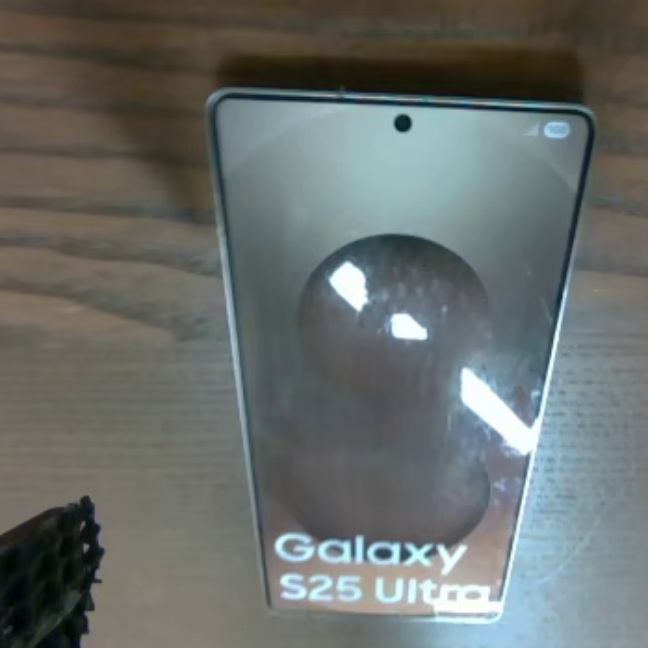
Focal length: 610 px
Measured from the camera, the phone is 0.126 meters away.
The estimated width of the phone is 0.077 meters.
